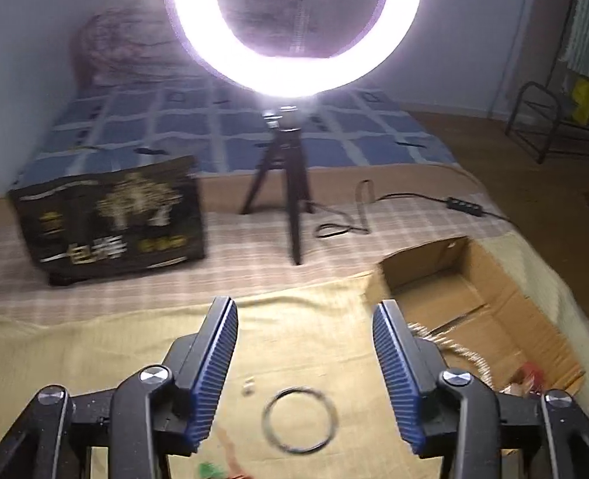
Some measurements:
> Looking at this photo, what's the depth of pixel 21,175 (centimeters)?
Approximately 60.0 cm.
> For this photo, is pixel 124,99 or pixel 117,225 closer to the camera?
Pixel 117,225.
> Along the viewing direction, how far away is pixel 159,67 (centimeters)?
Approximately 97.9 cm.
